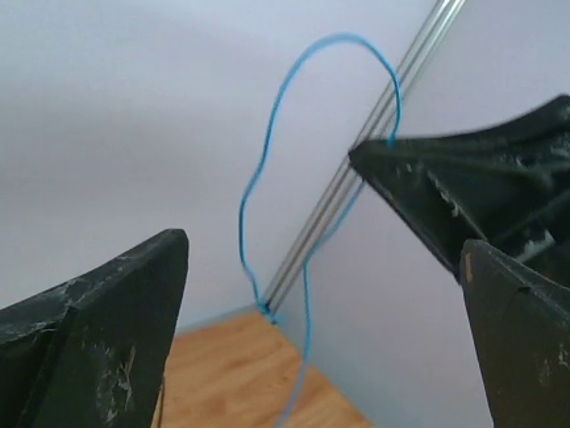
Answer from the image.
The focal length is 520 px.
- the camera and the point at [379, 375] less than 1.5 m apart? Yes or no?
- Yes
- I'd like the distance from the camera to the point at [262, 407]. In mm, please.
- Approximately 829 mm
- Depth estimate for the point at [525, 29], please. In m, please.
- Approximately 0.806 m
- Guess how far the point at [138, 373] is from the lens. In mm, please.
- Approximately 119 mm
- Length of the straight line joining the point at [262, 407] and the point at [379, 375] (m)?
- Approximately 0.265 m
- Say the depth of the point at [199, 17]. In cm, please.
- Approximately 54.2 cm
